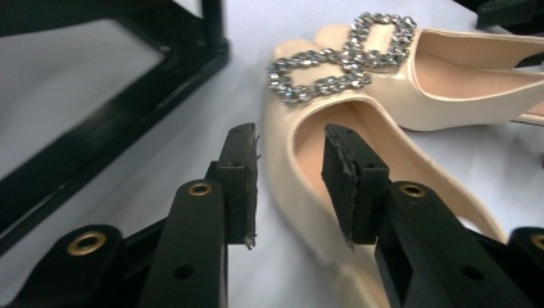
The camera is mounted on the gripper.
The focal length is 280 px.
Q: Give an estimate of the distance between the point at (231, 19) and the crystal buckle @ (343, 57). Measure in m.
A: I'd say 0.107 m.
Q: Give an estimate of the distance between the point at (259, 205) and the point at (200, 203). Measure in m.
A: I'd say 0.107 m.
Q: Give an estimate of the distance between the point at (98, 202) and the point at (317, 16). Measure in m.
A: I'd say 0.226 m.
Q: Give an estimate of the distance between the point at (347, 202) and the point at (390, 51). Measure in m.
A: I'd say 0.136 m.
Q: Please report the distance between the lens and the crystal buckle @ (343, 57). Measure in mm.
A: It's 185 mm away.
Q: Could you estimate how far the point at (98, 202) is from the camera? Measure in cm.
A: Approximately 16.4 cm.
